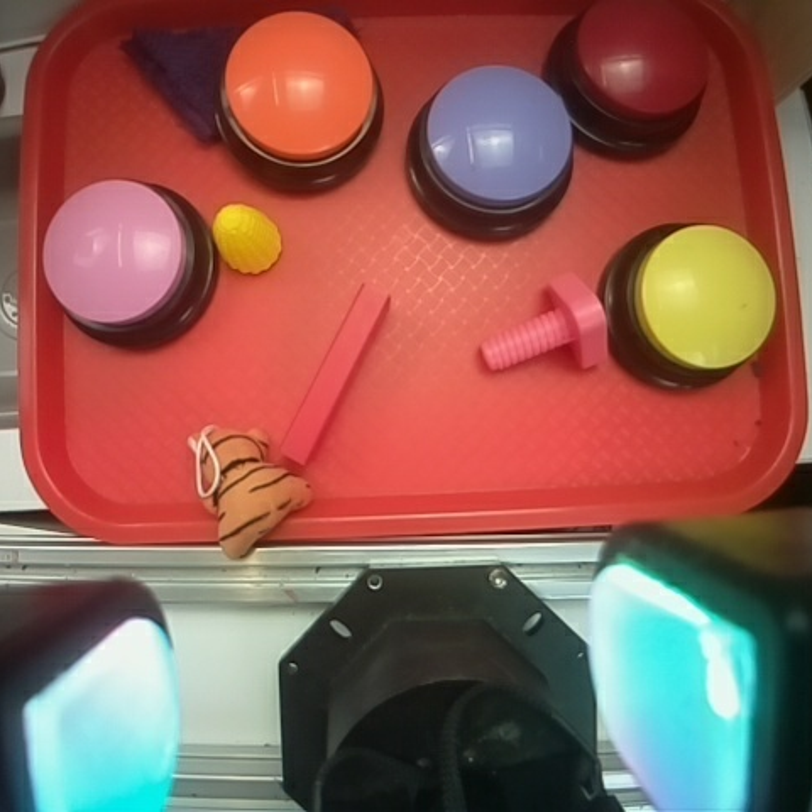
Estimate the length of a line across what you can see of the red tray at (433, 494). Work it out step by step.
Actual size ≈ 41.3 cm
Opposite edges: (21, 272), (794, 272)
Size in the image = 794 − 21 = 773 px
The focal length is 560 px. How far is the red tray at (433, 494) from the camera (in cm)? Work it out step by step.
Depth = focal length × actual size ÷ size in the image = 560 × 41.3 ÷ 773 = 29.9 cm
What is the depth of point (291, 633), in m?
0.28
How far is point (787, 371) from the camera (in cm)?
29.4
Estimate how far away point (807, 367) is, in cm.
32.1
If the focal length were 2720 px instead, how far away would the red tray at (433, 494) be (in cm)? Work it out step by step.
Depth = focal length × actual size ÷ size in the image = 2720 × 41.3 ÷ 773 = 145.3 cm
